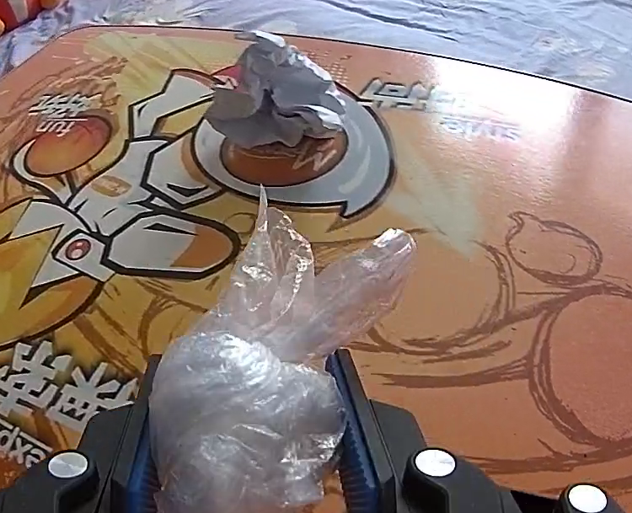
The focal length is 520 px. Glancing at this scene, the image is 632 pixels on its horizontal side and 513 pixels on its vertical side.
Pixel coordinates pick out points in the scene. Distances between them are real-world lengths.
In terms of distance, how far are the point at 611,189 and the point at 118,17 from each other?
3.363 ft

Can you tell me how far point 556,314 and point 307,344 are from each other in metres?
0.116

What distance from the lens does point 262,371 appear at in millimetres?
87

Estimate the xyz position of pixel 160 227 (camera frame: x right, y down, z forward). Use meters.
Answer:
(-0.069, -0.013, 0.222)

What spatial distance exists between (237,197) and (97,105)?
143mm

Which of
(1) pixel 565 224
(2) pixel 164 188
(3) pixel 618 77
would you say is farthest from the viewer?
(3) pixel 618 77

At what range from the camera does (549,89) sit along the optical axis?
263mm

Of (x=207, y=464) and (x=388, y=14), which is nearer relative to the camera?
(x=207, y=464)

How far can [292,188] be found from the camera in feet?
0.755

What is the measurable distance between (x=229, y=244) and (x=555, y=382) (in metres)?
0.137

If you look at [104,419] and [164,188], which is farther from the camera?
[164,188]

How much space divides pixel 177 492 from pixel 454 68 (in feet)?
0.900

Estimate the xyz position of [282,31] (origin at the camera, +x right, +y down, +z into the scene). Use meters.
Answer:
(-0.049, -0.370, 0.797)

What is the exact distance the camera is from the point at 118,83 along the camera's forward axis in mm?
315

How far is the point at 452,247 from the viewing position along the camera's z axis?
0.200 meters

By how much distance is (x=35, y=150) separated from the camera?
27.7 cm

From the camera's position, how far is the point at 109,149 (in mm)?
267

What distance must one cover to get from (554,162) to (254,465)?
20.7cm

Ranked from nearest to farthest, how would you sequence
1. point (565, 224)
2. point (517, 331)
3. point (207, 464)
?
1. point (207, 464)
2. point (517, 331)
3. point (565, 224)

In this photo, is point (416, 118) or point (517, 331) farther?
point (416, 118)

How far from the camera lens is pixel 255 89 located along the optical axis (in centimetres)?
22.4

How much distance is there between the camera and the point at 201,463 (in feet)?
0.249

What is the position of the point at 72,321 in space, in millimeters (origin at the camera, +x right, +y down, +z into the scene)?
(-98, 27, 193)
